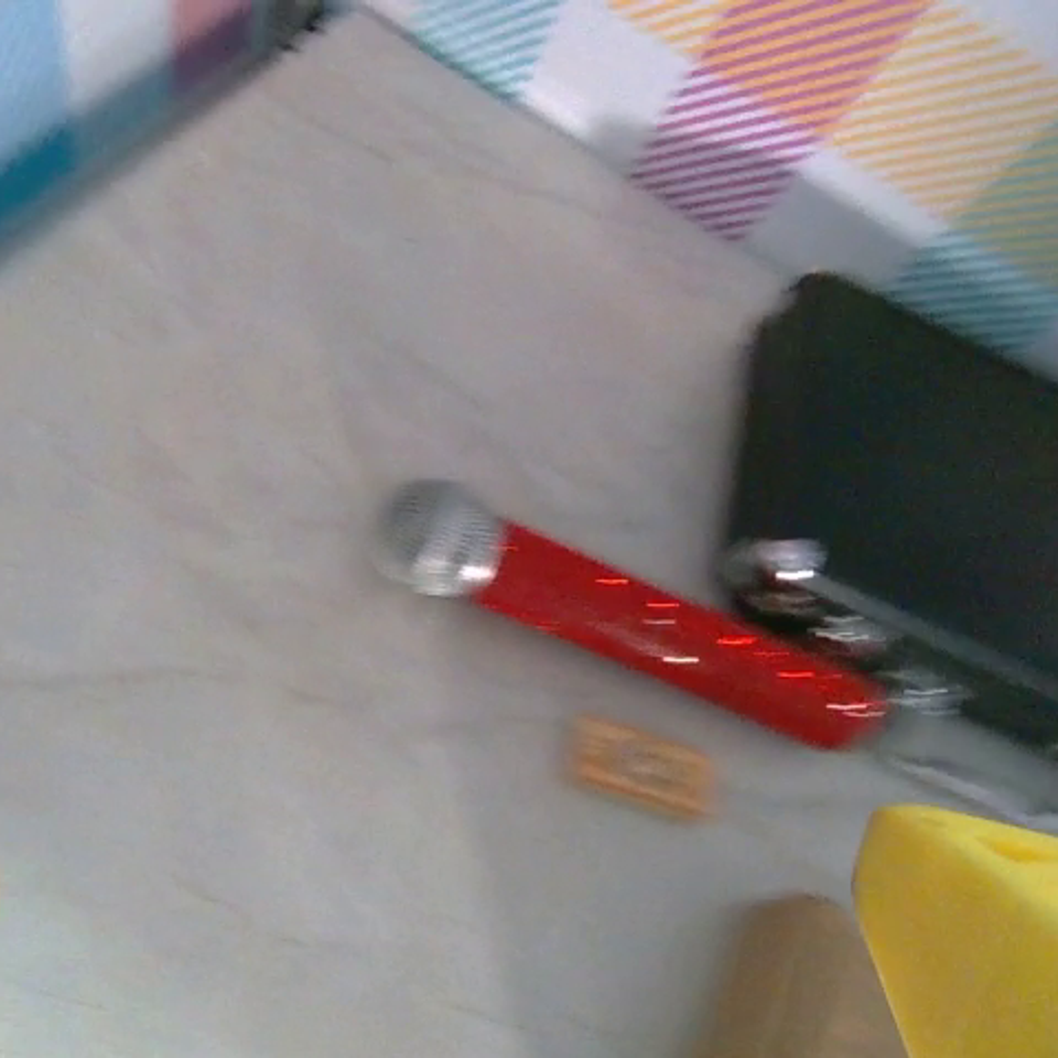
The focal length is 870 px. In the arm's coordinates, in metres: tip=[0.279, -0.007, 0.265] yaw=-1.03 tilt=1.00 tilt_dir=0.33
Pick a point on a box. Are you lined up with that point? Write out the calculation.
Box: pixel (803, 979)
Spot straight below the gripper: (200, 967)
Error right in the picture ≈ 0.208 m
Error up in the picture ≈ -0.005 m
Picture right, in the arm's axes = (cos(yaw), sin(yaw)) = (cos(-1.03), sin(-1.03)) = (0.515, -0.857)
Picture up, in the arm's axes = (-sin(yaw), cos(yaw)) = (0.857, 0.515)
Move = error right × picture right + error up × picture up = 0.208 × (0.515, -0.857) + (-0.005) × (0.857, 0.515) = (0.103, -0.181) m
New position = tip + move = (0.279, -0.007) + (0.103, -0.181) = (0.382, -0.188) m
Distance to move = √(0.103² + (-0.181)²) = 0.208 m
Lined up (within 0.02 m)? 0.208 ≥ 0.02, so no
